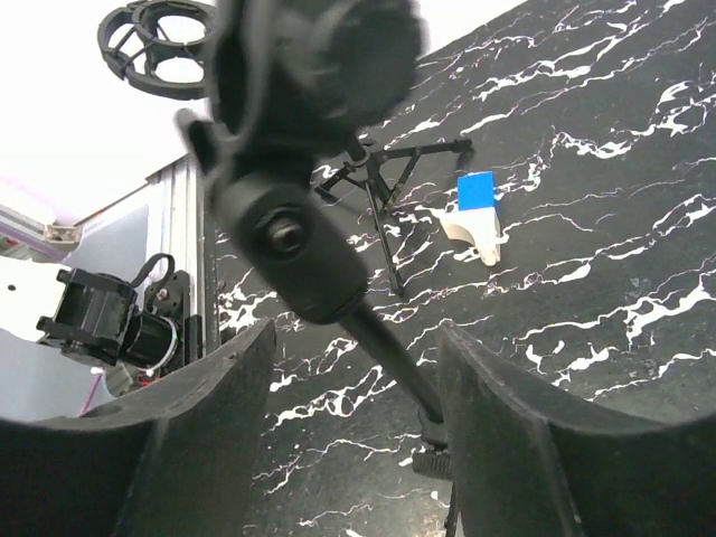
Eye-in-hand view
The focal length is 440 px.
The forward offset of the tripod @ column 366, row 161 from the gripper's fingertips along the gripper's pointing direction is 25 centimeters.
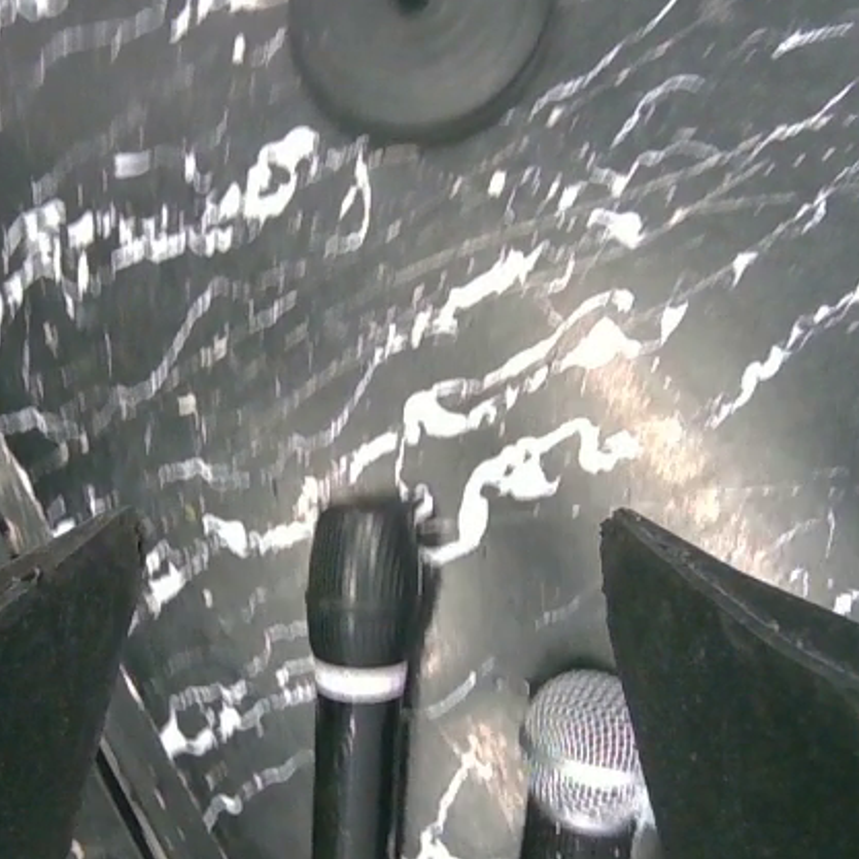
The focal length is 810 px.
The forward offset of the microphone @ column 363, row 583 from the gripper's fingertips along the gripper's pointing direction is 7 centimeters.
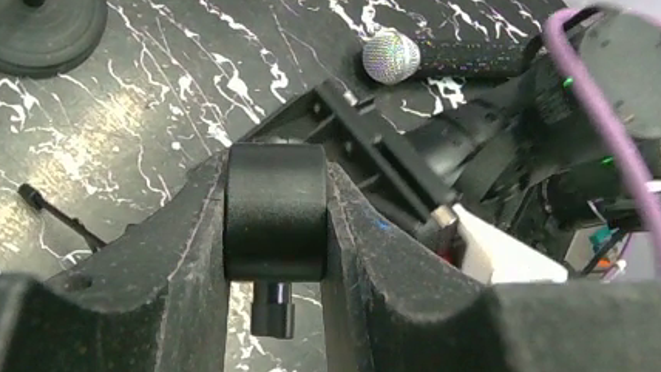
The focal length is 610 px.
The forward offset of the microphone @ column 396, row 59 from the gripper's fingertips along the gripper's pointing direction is 31 centimeters.
